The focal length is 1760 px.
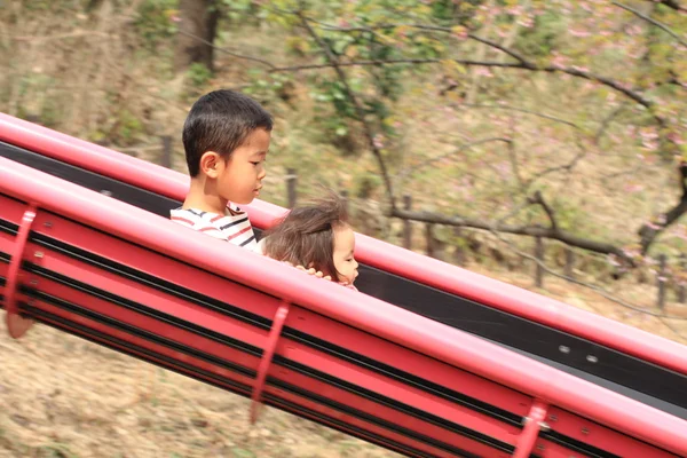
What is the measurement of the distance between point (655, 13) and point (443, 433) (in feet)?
33.9

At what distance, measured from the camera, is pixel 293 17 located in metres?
11.3

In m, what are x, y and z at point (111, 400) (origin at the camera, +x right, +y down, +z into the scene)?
(-0.88, 0.65, 6.73)

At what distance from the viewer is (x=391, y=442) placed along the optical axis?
182 inches

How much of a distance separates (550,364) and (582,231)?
8.89m

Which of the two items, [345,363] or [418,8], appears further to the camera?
[418,8]

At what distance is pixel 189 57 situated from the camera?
54.1 ft

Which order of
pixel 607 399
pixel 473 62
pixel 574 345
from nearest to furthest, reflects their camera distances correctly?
pixel 607 399, pixel 574 345, pixel 473 62

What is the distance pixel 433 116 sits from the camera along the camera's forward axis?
1528 cm

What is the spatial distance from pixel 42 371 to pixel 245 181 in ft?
6.72

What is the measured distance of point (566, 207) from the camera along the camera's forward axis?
15.1 metres

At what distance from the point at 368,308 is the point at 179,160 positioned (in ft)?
32.9

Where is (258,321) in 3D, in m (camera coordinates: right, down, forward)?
(-0.21, 0.23, 4.42)

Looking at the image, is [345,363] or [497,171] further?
[497,171]

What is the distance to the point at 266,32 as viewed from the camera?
1780cm

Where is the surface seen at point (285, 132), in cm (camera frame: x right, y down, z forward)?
(-51, -85, 1544)

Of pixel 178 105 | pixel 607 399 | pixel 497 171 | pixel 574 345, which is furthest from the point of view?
pixel 178 105

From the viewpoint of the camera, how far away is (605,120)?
11.3 meters

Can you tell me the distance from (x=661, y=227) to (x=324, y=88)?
15.0 feet

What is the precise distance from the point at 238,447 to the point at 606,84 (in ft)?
15.4

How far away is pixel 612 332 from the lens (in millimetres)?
5598

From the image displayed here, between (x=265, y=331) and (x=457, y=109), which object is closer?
(x=265, y=331)

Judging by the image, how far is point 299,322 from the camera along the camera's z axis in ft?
14.3
